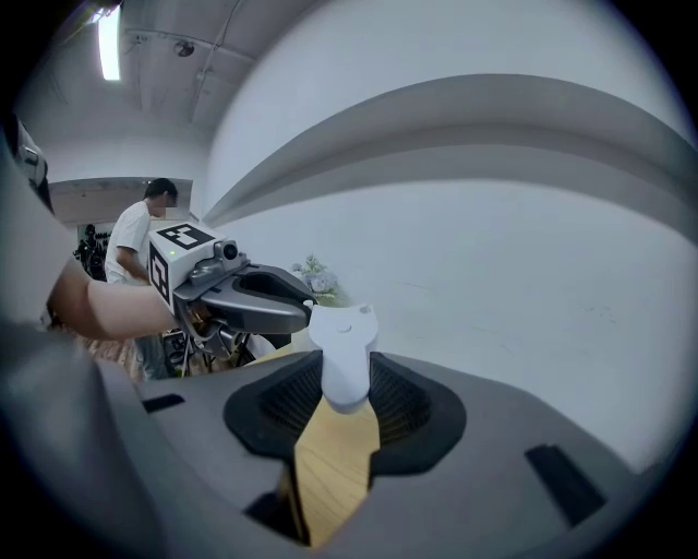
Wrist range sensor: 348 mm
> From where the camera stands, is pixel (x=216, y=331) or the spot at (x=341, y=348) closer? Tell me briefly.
I'd say the spot at (x=341, y=348).
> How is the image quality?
The image has strong fisheye distortion, with dark corners and blurry edges.
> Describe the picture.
A gripper holds a white object near a white wall, with a second gripper bearing black-and-white markers, some pale flowers and a person in a white T-shirt further back.
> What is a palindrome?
A palindrome is a word or phrase that reads the same forwards and backwards.
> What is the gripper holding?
The gripper is holding a smooth white object between its black ridged pads.
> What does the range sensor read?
The wrist range sensor reads 348 mm.
